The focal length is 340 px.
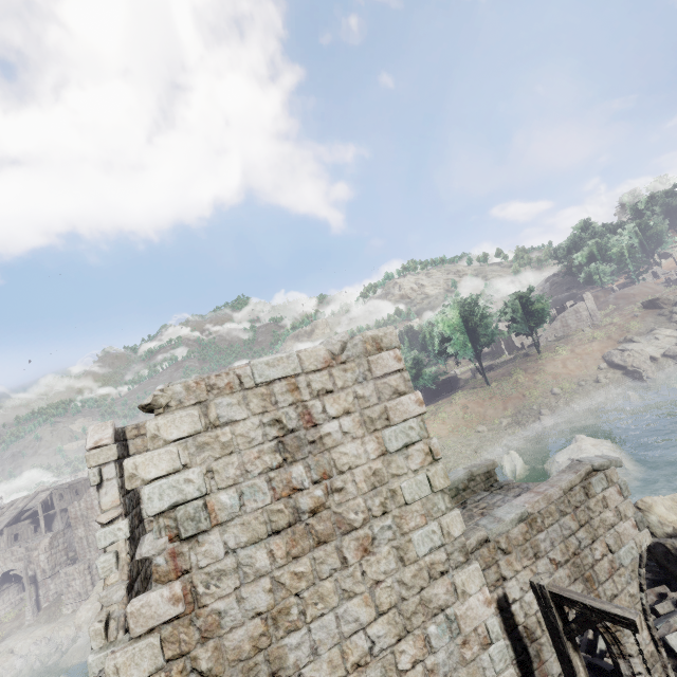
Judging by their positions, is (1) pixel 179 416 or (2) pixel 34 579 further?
(2) pixel 34 579

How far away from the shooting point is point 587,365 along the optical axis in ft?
136

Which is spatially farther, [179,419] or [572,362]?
[572,362]

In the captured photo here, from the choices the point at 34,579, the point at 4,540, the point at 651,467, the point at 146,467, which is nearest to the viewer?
the point at 146,467

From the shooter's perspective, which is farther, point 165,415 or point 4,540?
point 4,540

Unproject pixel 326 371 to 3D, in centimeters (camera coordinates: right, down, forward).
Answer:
(-20, 56, 565)

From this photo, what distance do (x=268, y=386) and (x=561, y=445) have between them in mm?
33330

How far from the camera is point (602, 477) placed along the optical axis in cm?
862

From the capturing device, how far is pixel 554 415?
1401 inches

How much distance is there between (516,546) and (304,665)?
515cm

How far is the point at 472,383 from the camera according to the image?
1973 inches

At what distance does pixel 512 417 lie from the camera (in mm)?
37812

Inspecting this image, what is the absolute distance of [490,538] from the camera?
7113mm

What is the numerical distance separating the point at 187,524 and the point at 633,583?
34.1 feet

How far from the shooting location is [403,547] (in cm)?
536

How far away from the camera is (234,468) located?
4.82 meters

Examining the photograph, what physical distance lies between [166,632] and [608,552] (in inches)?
378

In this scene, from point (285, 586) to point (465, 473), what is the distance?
314 inches

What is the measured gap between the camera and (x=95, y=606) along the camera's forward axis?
29328 millimetres

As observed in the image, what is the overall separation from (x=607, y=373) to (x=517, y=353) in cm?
2125

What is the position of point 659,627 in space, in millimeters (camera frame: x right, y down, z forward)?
(8573, 7726, 9039)

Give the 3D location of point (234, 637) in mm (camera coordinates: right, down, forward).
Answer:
(-1332, 3821, 4328)

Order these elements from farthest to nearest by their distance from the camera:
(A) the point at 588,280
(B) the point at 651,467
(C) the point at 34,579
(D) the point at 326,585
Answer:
1. (A) the point at 588,280
2. (C) the point at 34,579
3. (B) the point at 651,467
4. (D) the point at 326,585
